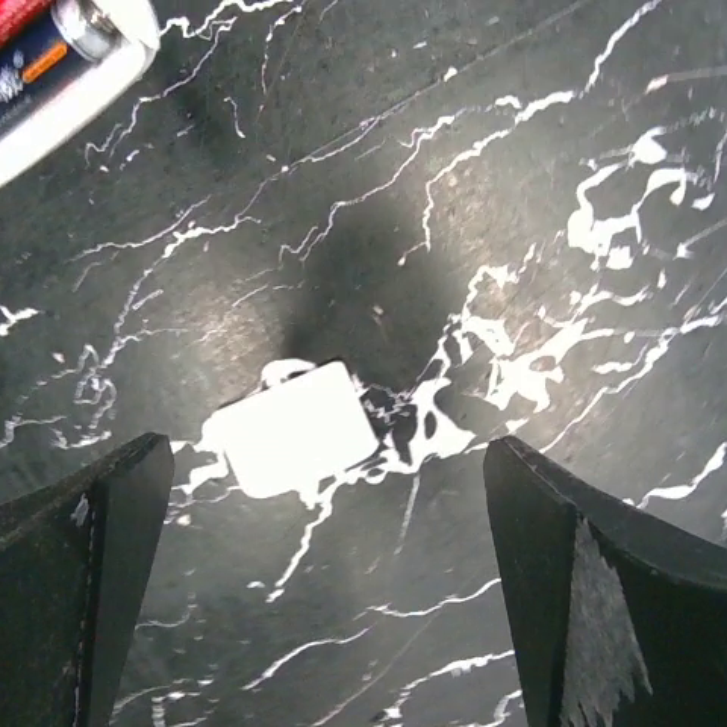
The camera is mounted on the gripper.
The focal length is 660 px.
Lateral offset, tool tip to the battery @ (x=65, y=41) (cm)? Return JSON. Positive means right.
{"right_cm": -3.7}
How much farther forward along the approach axis is the battery @ (x=65, y=41) than the fingertips (cm)? Return JSON.
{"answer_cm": 2.1}
